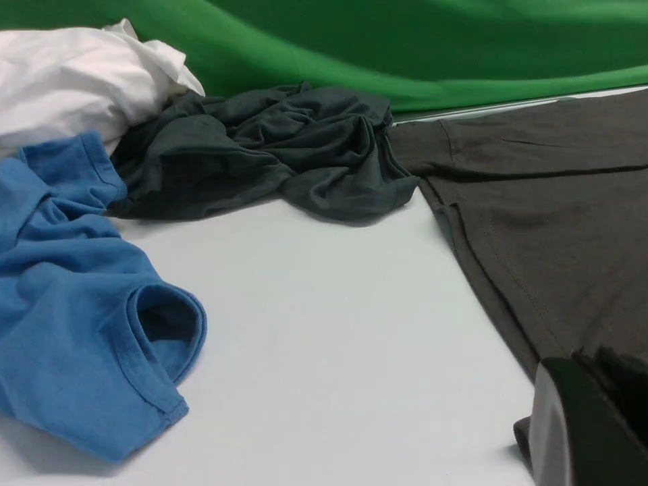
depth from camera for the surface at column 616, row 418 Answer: Estimated at 3.6 inches.
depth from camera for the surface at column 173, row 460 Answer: Estimated at 11.9 inches.
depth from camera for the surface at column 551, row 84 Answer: Estimated at 25.3 inches.
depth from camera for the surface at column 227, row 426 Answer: Estimated at 12.4 inches.
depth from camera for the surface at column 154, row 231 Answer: Estimated at 19.5 inches.
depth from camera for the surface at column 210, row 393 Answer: Estimated at 13.3 inches.
